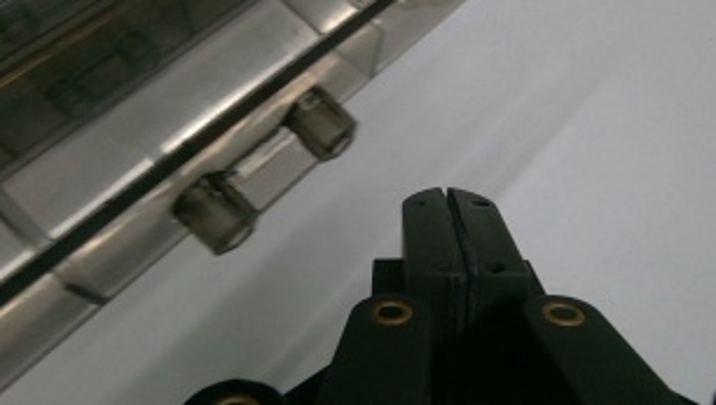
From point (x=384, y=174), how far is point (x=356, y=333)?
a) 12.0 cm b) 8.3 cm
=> a) 12.0 cm
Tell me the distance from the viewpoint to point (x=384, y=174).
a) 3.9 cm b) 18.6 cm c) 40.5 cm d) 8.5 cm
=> b) 18.6 cm
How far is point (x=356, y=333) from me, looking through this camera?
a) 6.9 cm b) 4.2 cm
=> a) 6.9 cm
